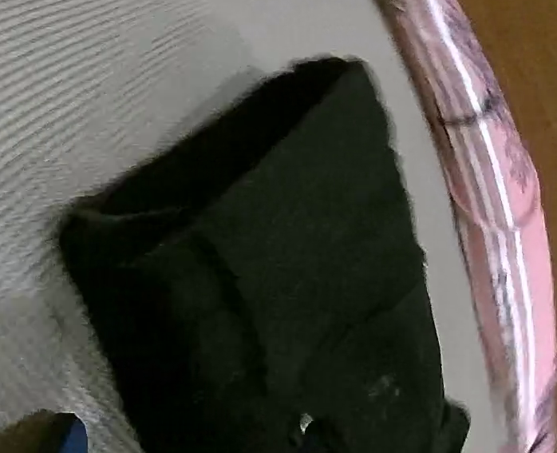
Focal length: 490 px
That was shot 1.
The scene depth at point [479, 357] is 596mm.
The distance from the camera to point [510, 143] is 511mm.
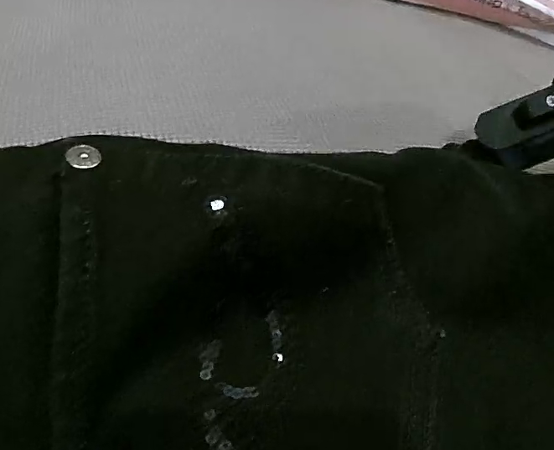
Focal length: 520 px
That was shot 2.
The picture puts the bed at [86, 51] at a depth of 270mm.
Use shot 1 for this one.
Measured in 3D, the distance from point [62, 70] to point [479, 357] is 614mm.
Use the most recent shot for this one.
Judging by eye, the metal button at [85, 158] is 137mm from the camera.
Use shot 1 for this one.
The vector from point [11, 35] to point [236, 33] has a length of 119mm.
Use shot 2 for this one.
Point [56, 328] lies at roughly 111mm from the camera.
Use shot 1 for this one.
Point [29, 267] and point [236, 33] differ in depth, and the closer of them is point [29, 267].
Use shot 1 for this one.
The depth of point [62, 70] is 119mm.
